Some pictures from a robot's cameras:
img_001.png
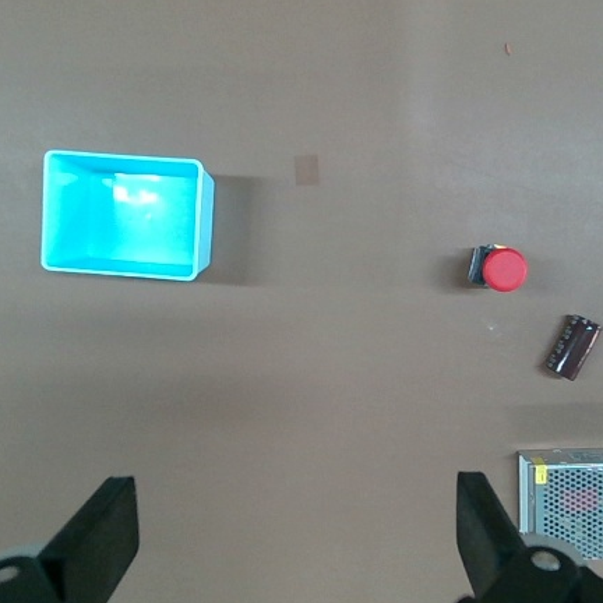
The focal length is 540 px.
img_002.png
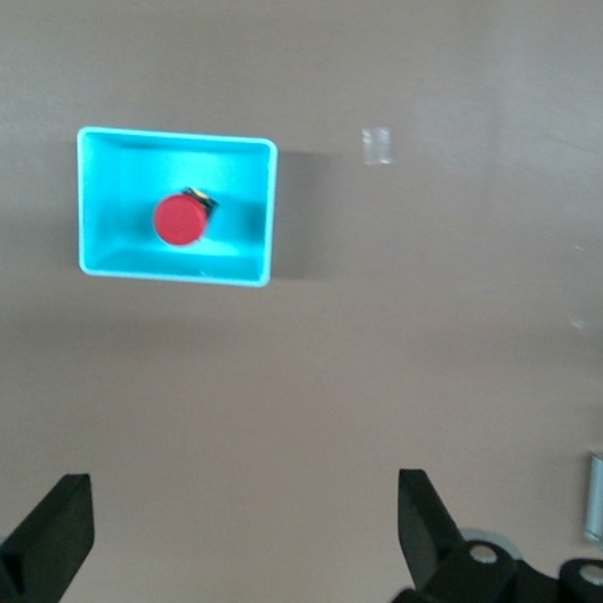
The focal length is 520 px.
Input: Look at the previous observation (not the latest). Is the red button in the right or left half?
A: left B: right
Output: B: right
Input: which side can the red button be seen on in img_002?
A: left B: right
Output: A: left
